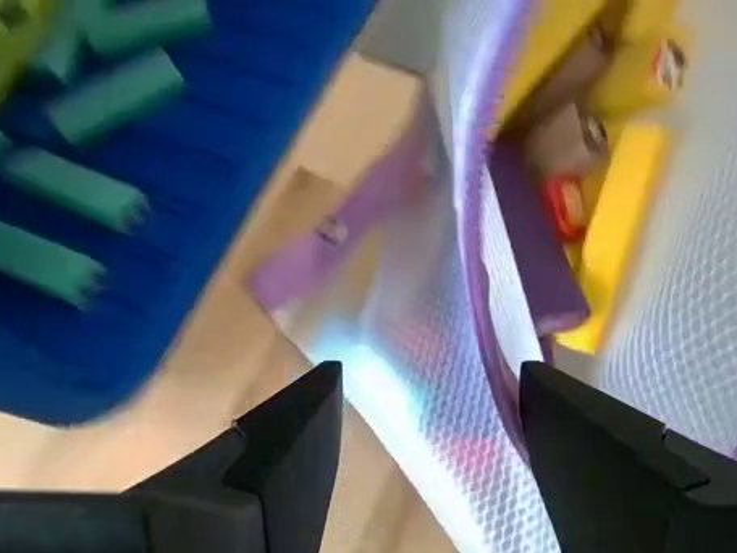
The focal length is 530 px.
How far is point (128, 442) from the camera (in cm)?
26.9
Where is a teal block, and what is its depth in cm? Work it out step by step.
Pixel: (96, 196)
Edges: (66, 208), (83, 166)
Size in the image = sqrt((83 - 66)^2 + (208 - 166)^2) = 45 px
True size: about 2.6 cm
Depth = focal length * true size / size in the image = 530 * 2.6 / 45 = 30.6 cm
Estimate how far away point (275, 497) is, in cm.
6.2
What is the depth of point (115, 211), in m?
0.279
